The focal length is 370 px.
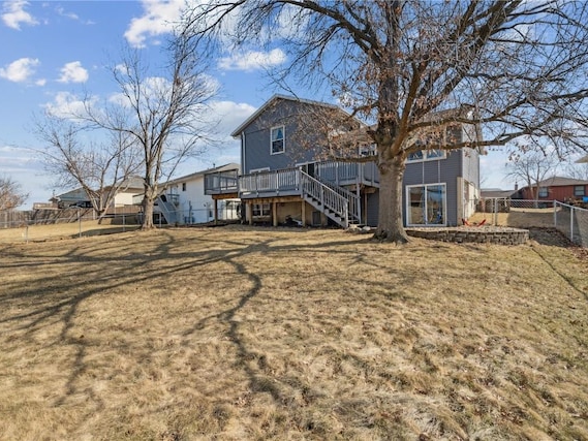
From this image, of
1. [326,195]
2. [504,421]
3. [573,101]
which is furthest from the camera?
[326,195]

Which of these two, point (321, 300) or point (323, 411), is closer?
point (323, 411)

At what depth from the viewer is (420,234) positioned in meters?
11.0

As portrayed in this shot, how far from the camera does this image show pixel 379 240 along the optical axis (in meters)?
10.1

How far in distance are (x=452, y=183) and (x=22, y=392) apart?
15.8 m

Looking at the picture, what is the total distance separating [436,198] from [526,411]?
14095 millimetres

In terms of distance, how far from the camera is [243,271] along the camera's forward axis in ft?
25.9

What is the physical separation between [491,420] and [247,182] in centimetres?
1621

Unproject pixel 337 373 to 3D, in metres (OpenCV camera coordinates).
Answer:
(0.46, 1.61, 3.91)

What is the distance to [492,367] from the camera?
393 centimetres

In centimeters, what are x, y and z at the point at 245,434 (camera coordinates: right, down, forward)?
(-40, 177, 307)

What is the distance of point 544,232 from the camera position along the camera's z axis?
13064 mm

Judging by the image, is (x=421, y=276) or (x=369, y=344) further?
(x=421, y=276)

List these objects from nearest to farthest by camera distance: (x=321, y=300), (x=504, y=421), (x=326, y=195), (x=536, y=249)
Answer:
(x=504, y=421) → (x=321, y=300) → (x=536, y=249) → (x=326, y=195)

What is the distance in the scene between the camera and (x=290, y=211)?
19.8m

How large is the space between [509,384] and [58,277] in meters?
9.39

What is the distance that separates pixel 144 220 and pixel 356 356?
1706 centimetres

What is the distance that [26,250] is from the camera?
14028 mm

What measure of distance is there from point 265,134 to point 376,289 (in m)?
16.7

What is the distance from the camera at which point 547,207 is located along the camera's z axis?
35.7 meters

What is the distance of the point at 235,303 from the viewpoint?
6059mm

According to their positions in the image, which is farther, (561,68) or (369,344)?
(561,68)

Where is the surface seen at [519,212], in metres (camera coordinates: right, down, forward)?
(12.98, -0.48, 21.50)
